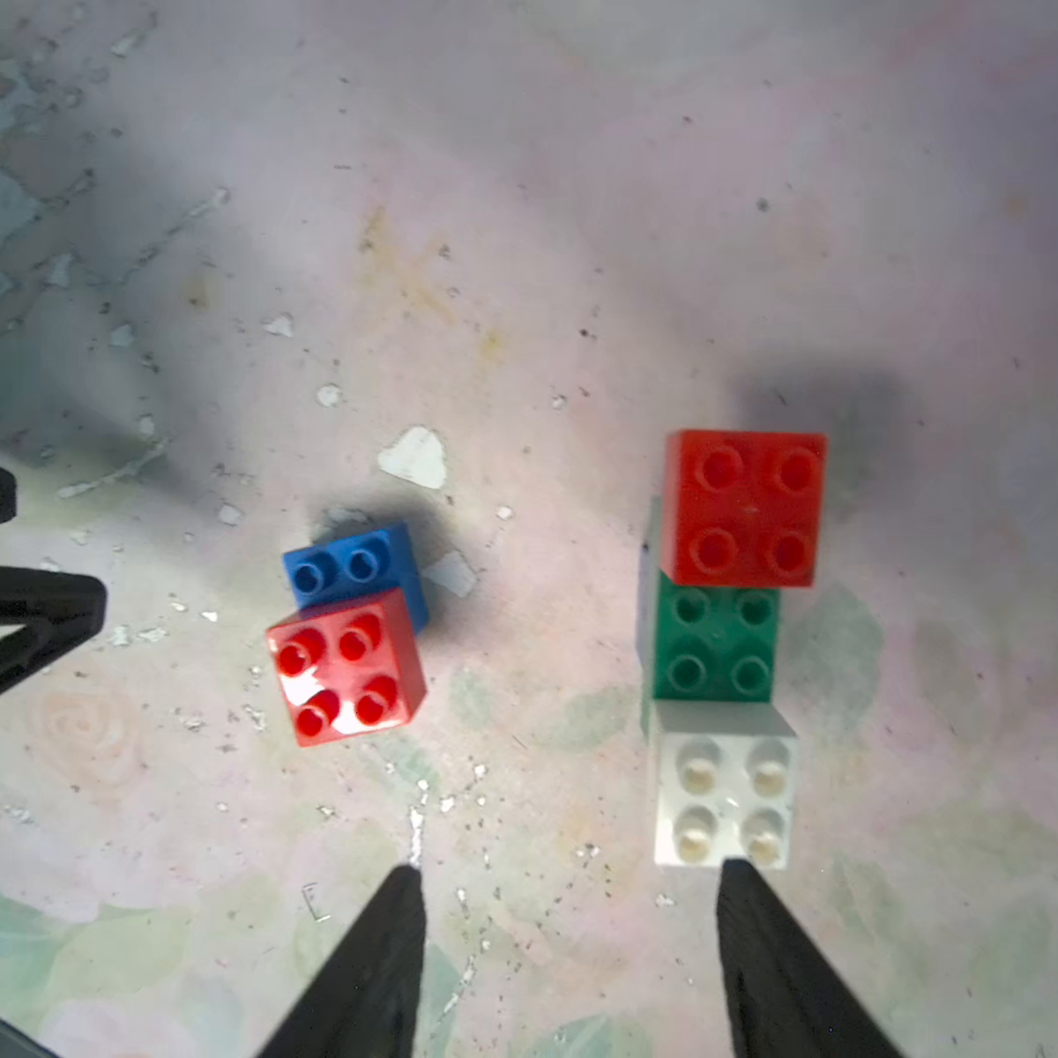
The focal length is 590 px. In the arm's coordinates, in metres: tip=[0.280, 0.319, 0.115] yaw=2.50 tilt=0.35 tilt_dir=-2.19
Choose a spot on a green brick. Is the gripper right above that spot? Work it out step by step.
Green brick: at (716, 626)
Spot straight below the gripper: (558, 667)
Error right in the picture ≈ 0.040 m
Error up in the picture ≈ 0.024 m
Picture right, in the arm's axes = (cos(yaw), sin(yaw)) = (cos(2.50), sin(2.50)) = (-0.801, 0.598)
Picture up, in the arm's axes = (-sin(yaw), cos(yaw)) = (-0.598, -0.801)
Move = error right · picture right + error up · picture up = 0.040 · (-0.801, 0.598) + 0.024 · (-0.598, -0.801) = (-0.046, 0.005) m
New position = tip + move = (0.280, 0.319) + (-0.046, 0.005) = (0.234, 0.324) m
Length of the move = √((-0.046)² + 0.005²) = 0.046 m
Lined up (within 0.02 m)? 0.046 ≥ 0.02, so no
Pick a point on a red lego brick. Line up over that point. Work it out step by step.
Red lego brick: at (745, 482)
Spot straight below the gripper: (558, 667)
Error right in the picture ≈ 0.039 m
Error up in the picture ≈ 0.058 m
Picture right, in the arm's axes = (cos(yaw), sin(yaw)) = (cos(2.50), sin(2.50)) = (-0.801, 0.598)
Picture up, in the arm's axes = (-sin(yaw), cos(yaw)) = (-0.598, -0.801)
Move = error right · picture right + error up · picture up = 0.039 · (-0.801, 0.598) + 0.058 · (-0.598, -0.801) = (-0.066, -0.023) m
New position = tip + move = (0.280, 0.319) + (-0.066, -0.023) = (0.214, 0.296) m
Length of the move = √((-0.066)² + (-0.023)²) = 0.070 m
Already lined up (within 0.02 m)? 0.070 ≥ 0.02, so no
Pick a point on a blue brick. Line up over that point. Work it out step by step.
Blue brick: at (363, 563)
Spot straight below the gripper: (558, 667)
Error right in the picture ≈ -0.056 m
Error up in the picture ≈ 0.035 m
Picture right, in the arm's axes = (cos(yaw), sin(yaw)) = (cos(2.50), sin(2.50)) = (-0.801, 0.598)
Picture up, in the arm's axes = (-sin(yaw), cos(yaw)) = (-0.598, -0.801)
Move = error right · picture right + error up · picture up = -0.056 · (-0.801, 0.598) + 0.035 · (-0.598, -0.801) = (0.024, -0.062) m
New position = tip + move = (0.280, 0.319) + (0.024, -0.062) = (0.304, 0.257) m
Length of the move = √(0.024² + (-0.062)²) = 0.066 m
Already lined up (within 0.02 m)? 0.066 ≥ 0.02, so no
